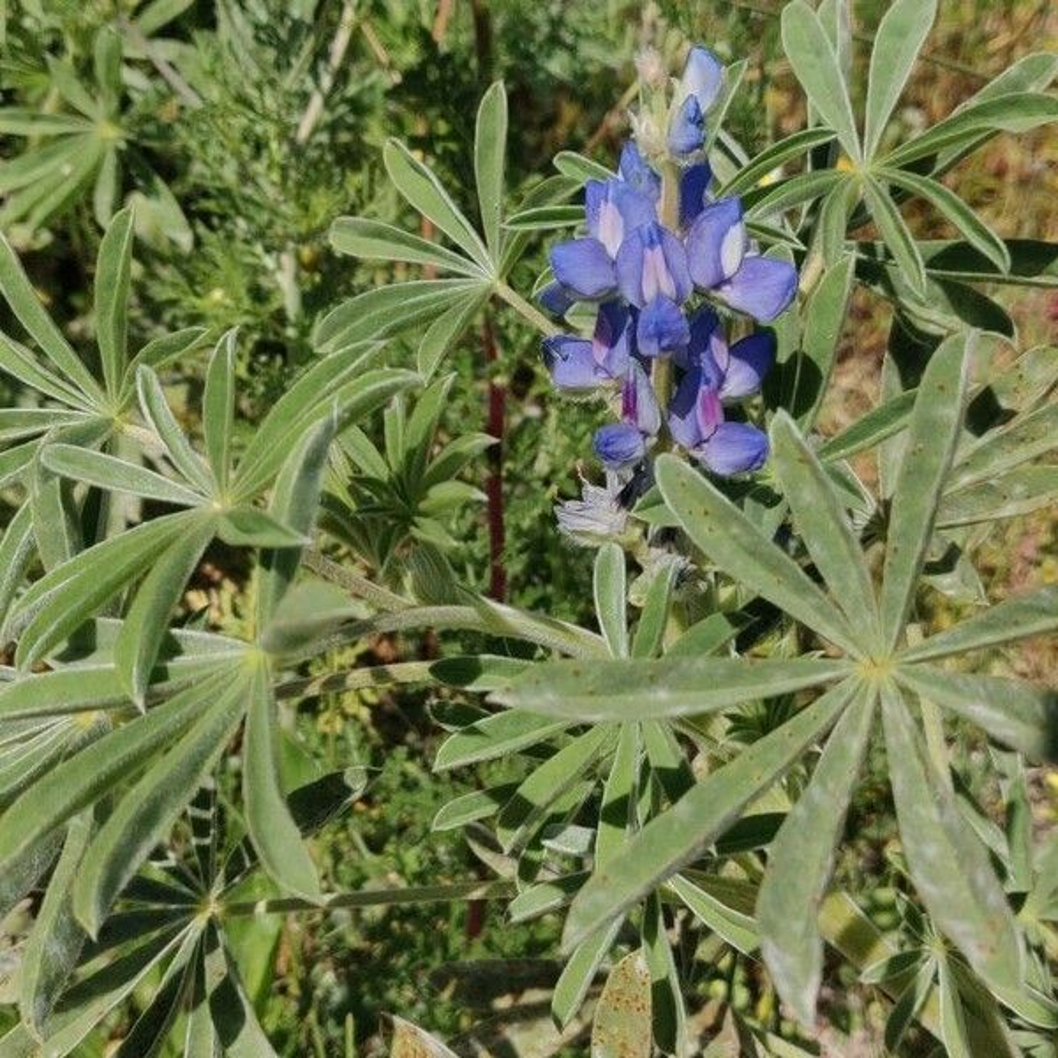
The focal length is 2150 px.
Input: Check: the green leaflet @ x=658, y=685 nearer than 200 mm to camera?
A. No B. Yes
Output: A
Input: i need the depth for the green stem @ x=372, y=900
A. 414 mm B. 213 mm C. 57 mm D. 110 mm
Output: A
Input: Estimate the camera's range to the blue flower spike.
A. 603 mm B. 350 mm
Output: B
